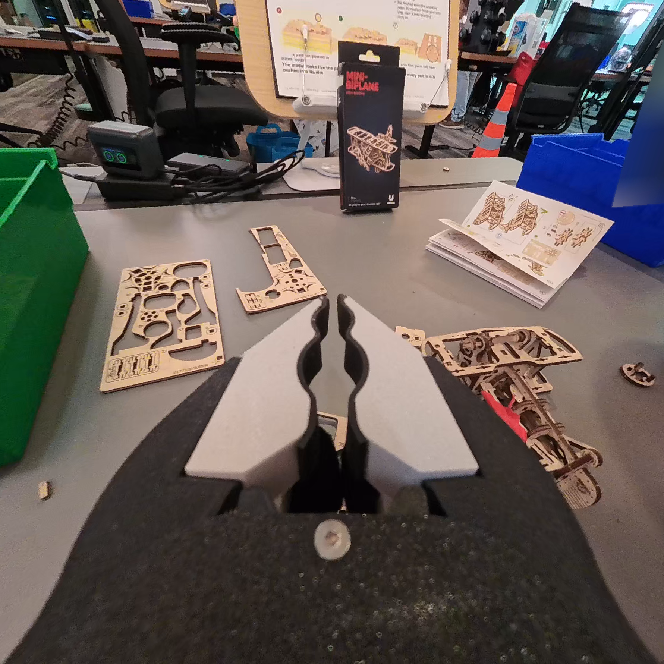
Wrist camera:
Operator: What depth does the camera see pixel (175, 258) at?
a. 6.9 inches b. 14.2 inches
Robot: b
Operator: which of pixel (57, 463) and pixel (68, 320) does the camera see from farther away
a. pixel (57, 463) b. pixel (68, 320)
Robot: b
Operator: Between pixel (201, 12) and pixel (461, 433), which is nearer the lens?
a. pixel (461, 433) b. pixel (201, 12)
Robot: a
